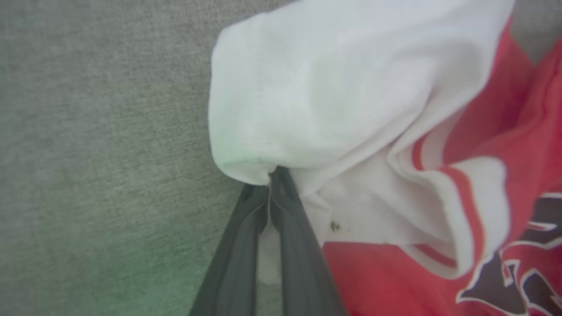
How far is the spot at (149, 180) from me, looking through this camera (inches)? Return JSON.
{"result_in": 3.2}
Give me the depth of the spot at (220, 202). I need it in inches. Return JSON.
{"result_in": 3.4}
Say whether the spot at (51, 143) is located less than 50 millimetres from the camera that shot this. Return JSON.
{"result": false}
